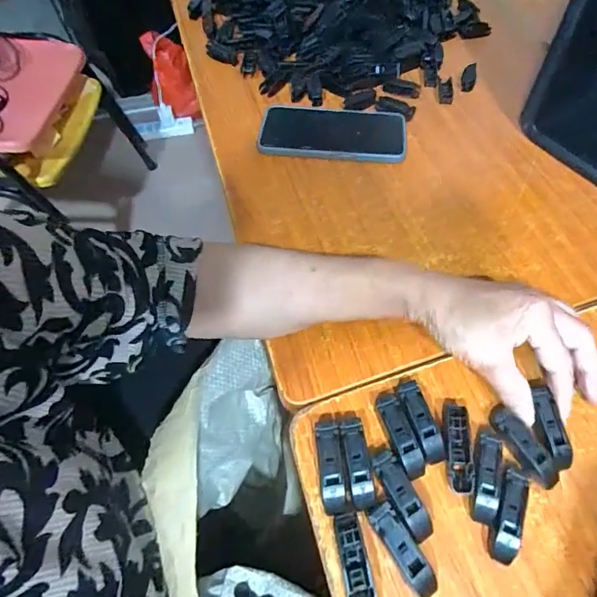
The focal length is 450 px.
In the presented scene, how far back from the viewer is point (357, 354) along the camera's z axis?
14.68 inches

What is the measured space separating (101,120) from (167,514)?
4.096 ft

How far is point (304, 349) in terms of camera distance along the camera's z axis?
374mm

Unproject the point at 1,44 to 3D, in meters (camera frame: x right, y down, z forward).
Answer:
(-0.584, -0.507, 0.897)

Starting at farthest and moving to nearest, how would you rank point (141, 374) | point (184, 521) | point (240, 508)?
point (240, 508)
point (141, 374)
point (184, 521)

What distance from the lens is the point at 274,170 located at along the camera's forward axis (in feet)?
1.600

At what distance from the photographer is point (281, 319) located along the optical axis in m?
0.354

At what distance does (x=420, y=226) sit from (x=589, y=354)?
7.13 inches

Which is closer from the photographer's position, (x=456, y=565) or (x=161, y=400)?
(x=456, y=565)

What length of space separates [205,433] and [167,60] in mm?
1189

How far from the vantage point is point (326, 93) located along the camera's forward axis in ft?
1.760

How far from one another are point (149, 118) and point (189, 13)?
2.646ft

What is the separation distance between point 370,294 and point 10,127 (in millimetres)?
874

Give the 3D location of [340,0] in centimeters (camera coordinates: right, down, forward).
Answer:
(5.9, -42.7, 58.7)

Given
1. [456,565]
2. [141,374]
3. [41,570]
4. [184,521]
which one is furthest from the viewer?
[141,374]

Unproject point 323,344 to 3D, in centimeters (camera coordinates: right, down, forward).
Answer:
(2.2, 3.5, 37.5)

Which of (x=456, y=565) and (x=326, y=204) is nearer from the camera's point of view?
(x=456, y=565)

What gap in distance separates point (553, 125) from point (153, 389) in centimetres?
56.2

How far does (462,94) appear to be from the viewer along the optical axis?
533mm

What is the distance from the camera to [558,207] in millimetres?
438

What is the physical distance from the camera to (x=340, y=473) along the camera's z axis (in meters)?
0.317

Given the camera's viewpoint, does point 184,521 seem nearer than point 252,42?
Yes

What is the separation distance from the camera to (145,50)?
4.372 ft
